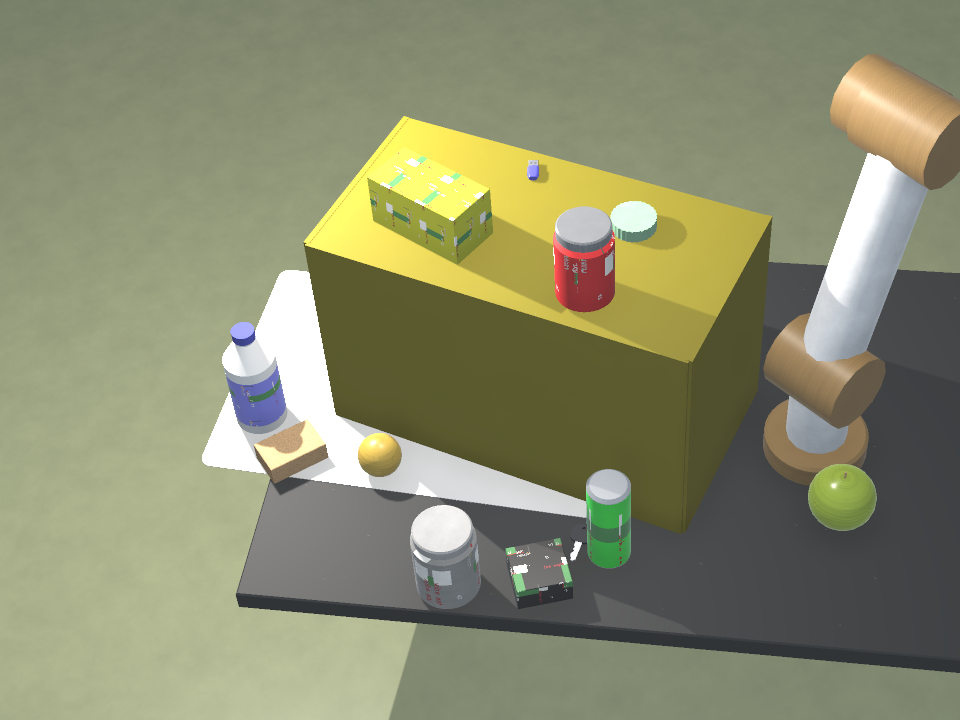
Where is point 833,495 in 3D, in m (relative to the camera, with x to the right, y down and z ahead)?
(0.424, 0.163, 2.063)

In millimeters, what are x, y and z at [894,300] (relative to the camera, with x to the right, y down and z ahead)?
(572, -82, 2373)

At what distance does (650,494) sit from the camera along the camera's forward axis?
2.093 m

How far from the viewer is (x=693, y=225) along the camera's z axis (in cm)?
204.5

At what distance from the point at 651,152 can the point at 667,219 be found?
1633 millimetres

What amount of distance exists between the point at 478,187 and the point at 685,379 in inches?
13.15

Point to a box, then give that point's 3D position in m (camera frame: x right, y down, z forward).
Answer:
(539, 573), at (0.071, 0.255, 2.051)

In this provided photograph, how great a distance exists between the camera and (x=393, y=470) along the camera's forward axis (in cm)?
219.1

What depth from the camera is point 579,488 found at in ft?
7.060

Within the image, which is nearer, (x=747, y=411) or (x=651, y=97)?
(x=747, y=411)

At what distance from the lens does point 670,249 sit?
201.9 cm

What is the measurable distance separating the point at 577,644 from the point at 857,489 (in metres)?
0.876

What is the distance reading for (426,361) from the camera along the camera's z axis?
2.114 meters

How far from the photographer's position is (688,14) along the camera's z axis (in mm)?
3983

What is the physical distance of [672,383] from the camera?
1.930 metres

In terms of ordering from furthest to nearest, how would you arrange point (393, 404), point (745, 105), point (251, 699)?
point (745, 105)
point (251, 699)
point (393, 404)

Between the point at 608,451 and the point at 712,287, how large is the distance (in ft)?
0.803

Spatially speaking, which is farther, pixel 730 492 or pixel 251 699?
pixel 251 699
